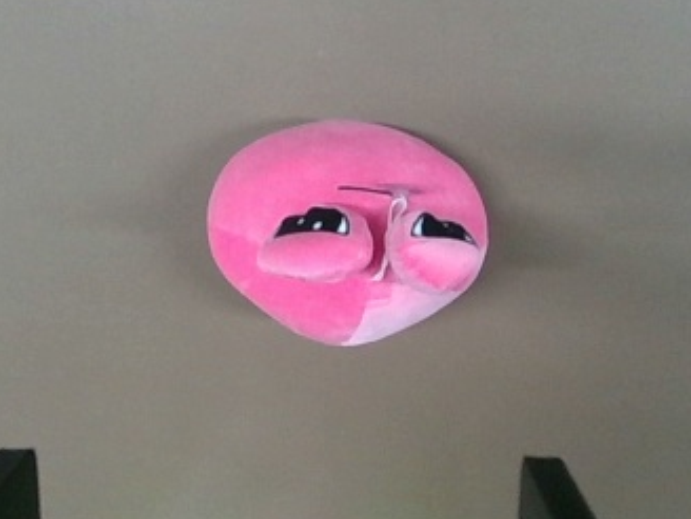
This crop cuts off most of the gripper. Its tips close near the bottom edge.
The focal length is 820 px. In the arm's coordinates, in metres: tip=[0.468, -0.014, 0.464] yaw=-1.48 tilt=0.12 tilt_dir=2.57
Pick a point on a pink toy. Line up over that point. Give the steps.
Pink toy: pixel (346, 226)
Going straight down, the gripper lands at: (351, 214)
Error right in the image ≈ -0.002 m
Error up in the image ≈ -0.005 m
Image right, in the arm's axes = (cos(yaw), sin(yaw)) = (cos(-1.48), sin(-1.48)) = (0.091, -0.996)
Image up, in the arm's axes = (-sin(yaw), cos(yaw)) = (0.996, 0.091)
Move = error right * image right + error up * image up = -0.002 * (0.091, -0.996) + (-0.005) * (0.996, 0.091) = (-0.005, 0.002) m
Target = tip + move = (0.468, -0.014) + (-0.005, 0.002) = (0.463, -0.012) m
Length of the move = sqrt((-0.005)^2 + 0.002^2) = 0.005 m
Lined up to begin with (within 0.02 m)? 0.005 < 0.02, so yes
